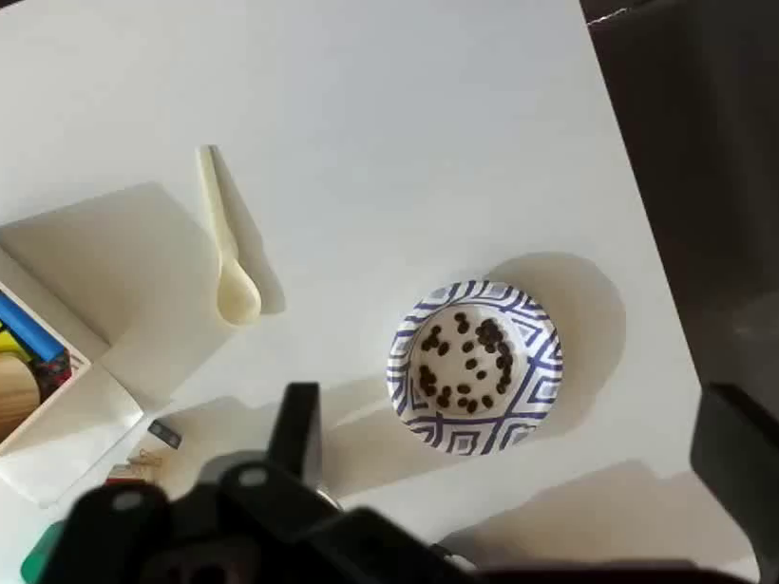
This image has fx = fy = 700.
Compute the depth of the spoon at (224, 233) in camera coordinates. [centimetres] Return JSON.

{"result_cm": 56.4}

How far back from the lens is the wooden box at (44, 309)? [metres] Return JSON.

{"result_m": 0.523}

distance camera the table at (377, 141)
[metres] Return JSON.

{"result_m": 0.572}

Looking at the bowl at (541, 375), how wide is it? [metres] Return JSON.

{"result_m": 0.151}

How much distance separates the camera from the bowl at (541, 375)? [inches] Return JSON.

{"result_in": 23.6}

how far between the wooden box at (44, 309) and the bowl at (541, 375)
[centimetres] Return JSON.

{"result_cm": 40.2}

